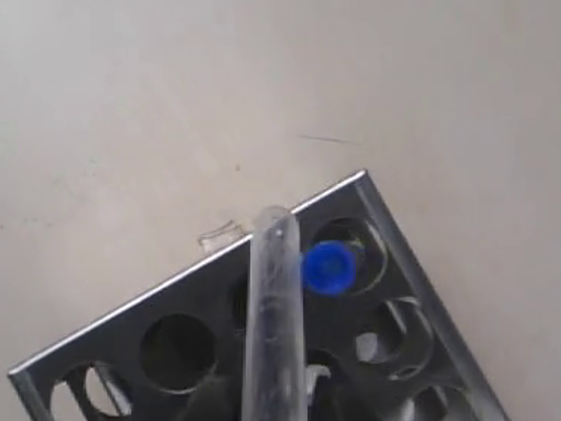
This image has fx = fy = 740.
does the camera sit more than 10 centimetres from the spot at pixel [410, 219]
Yes.

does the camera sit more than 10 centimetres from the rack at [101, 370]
Yes.

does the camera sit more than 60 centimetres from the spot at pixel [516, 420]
No.

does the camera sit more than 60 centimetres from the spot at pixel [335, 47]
No.

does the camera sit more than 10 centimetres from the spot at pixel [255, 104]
Yes.

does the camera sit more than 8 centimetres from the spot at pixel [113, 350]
Yes.

